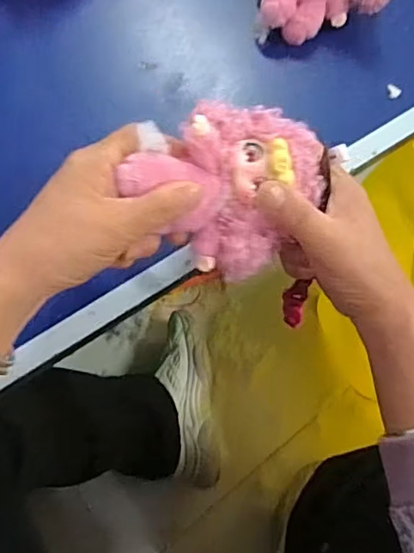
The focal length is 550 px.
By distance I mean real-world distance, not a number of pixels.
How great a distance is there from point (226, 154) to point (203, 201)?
0.03 metres

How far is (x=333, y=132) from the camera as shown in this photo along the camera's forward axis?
47.8 centimetres

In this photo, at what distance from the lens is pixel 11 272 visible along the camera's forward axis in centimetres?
30.4

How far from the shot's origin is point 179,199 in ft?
1.09

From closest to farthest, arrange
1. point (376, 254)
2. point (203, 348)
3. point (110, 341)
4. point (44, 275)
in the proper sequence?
point (44, 275) → point (376, 254) → point (203, 348) → point (110, 341)

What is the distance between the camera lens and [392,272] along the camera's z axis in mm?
353

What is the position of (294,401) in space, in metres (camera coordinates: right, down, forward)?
(0.143, 0.203, 0.931)

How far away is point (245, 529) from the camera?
33.17 inches

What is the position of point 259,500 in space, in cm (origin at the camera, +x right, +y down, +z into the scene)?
(7.8, 33.3, 85.2)

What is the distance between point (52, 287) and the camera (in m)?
0.31

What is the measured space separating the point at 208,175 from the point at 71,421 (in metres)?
0.45

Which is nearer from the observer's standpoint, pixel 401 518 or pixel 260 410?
pixel 401 518

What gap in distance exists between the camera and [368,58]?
49.3 cm

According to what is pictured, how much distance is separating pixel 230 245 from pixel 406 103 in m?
0.24

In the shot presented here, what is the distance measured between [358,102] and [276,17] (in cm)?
10.4

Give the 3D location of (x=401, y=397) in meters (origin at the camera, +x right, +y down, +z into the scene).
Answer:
(0.124, 0.076, 0.362)

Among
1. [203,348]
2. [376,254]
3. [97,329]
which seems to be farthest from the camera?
[203,348]

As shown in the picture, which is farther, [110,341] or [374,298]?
[110,341]

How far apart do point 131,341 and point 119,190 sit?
630 mm

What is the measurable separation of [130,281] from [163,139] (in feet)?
0.40

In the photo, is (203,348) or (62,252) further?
(203,348)

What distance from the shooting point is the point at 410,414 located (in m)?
0.36

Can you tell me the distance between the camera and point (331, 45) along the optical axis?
1.626 feet
